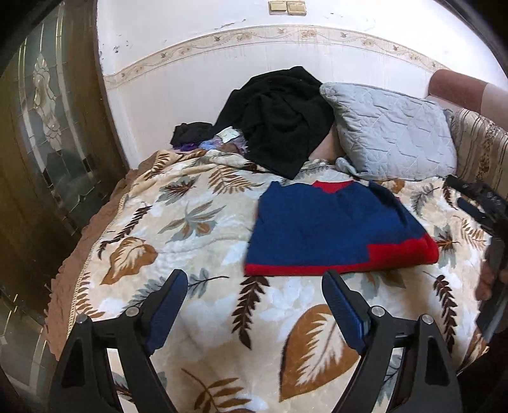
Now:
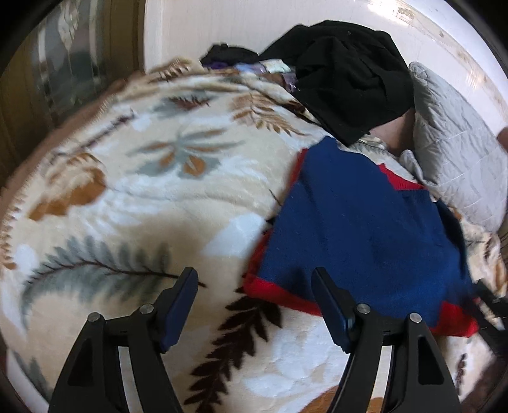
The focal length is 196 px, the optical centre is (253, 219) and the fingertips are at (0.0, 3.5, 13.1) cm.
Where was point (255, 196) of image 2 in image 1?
[238, 233]
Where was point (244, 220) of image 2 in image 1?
[237, 245]
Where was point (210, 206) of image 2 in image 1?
[218, 244]
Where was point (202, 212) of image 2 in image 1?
[216, 248]
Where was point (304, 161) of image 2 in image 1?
[260, 204]
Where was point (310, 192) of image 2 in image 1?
[263, 222]
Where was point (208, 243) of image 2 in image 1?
[223, 260]
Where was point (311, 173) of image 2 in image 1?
[263, 211]
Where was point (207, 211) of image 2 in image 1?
[218, 247]
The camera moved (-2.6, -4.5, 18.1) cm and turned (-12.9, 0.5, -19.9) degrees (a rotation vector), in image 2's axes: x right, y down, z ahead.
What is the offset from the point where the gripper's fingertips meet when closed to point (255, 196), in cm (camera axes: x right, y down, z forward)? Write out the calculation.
Match in image 1: (238, 233)
Lens distortion: too large to triangulate
Depth by eye: about 19.3 cm
Right of the camera = (x - centre x) * depth / focal length = (255 - 253) * 19.3 / 196 = 0.2 cm
Down from the camera = (y - centre y) * depth / focal length = (196 - 219) * 19.3 / 196 = -2.3 cm
From the fingertips = (right, down, depth) - fingertips = (0.2, -2.3, 19.3) - (0.0, 3.5, 13.1) = (0.2, -5.8, 6.2) cm
If I closed now, would that point be between the fingertips? no
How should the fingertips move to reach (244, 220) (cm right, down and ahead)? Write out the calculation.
Match in image 1: (237, 245)
Lens distortion: small
With the camera's turn undone = (237, 245) rotated by (12.9, -0.5, 19.9) degrees = (235, 194)
Disparity in y = 194 - 220 = -26 px
Pixels from centre = 194 - 219 = -25 px
Depth = (focal length * move down - pixels from centre * move ahead) / disparity = (196 * (-4.5) - (-25) * 18.1) / (-26) = (-882 - (-452.5)) / (-26) = -429.5 / (-26) = 16.5 cm
Right of the camera = (x - centre x) * depth / focal length = (244 - 253) * 16.5 / 196 = -0.8 cm
Down from the camera = (y - centre y) * depth / focal length = (220 - 219) * 16.5 / 196 = 0.1 cm
From the fingertips = (right, down, depth) - fingertips = (-0.8, 0.1, 16.5) - (0.0, 3.5, 13.1) = (-0.8, -3.4, 3.4) cm
If I closed now, would that point be between the fingertips? no
